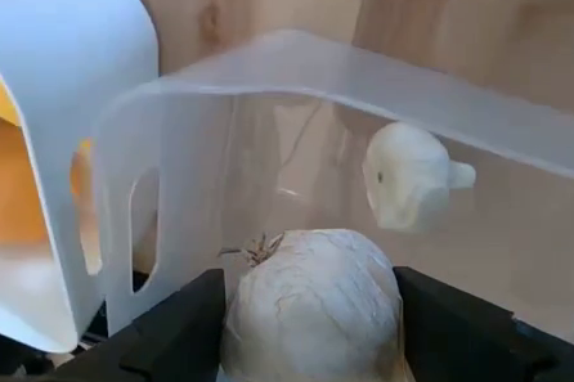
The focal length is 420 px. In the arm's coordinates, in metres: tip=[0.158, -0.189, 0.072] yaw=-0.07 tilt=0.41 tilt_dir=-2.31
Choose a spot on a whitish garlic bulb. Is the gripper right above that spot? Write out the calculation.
Whitish garlic bulb: at (314, 319)
Where the gripper would land: (304, 290)
Offset right in the picture ≈ 0.005 m
Offset up in the picture ≈ 0.013 m (measured in the arm's xy plane; from this camera angle, the point appears below the landing spot)
Picture right, in the arm's axes = (cos(yaw), sin(yaw)) = (cos(-0.07), sin(-0.07)) = (0.998, -0.070)
Picture up, in the arm's axes = (-sin(yaw), cos(yaw)) = (0.070, 0.998)
Move = offset right × picture right + offset up × picture up = 0.005 × (0.998, -0.070) + 0.013 × (0.070, 0.998) = (0.006, 0.013) m
New position = tip + move = (0.158, -0.189) + (0.006, 0.013) = (0.164, -0.176) m
Distance to move = √(0.006² + 0.013²) = 0.014 m
Lined up (within 0.02 m)? 0.014 < 0.02, so yes
